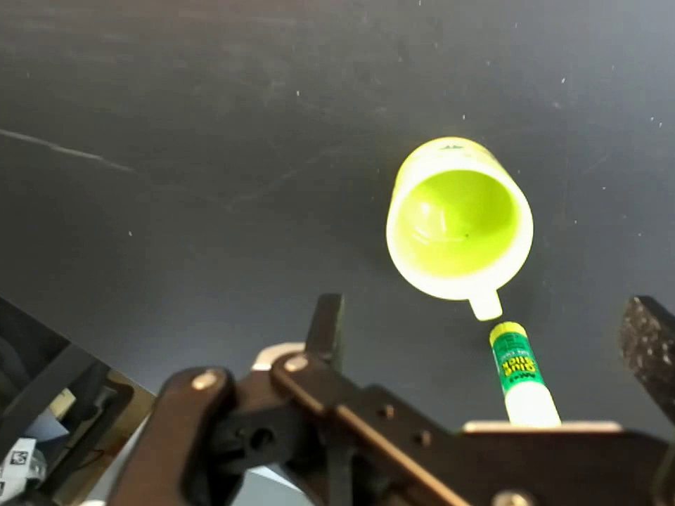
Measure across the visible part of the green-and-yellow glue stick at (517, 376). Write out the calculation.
Real span ≈ 2.9 cm
Edges: (500, 383), (539, 369)
Span in pixels = √((539 − 500)² + (383 − 369)²) = 41 px
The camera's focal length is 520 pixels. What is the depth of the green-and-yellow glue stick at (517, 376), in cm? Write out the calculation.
Depth = focal length × real span / span in pixels = 520 × 2.9 / 41 = 36.8 cm
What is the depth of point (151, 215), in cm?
40.7
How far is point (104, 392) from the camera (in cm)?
90.1
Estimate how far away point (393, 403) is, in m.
0.094
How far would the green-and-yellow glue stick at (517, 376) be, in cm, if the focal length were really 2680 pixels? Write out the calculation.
Depth = focal length × real span / span in pixels = 2680 × 2.9 / 41 = 189.6 cm
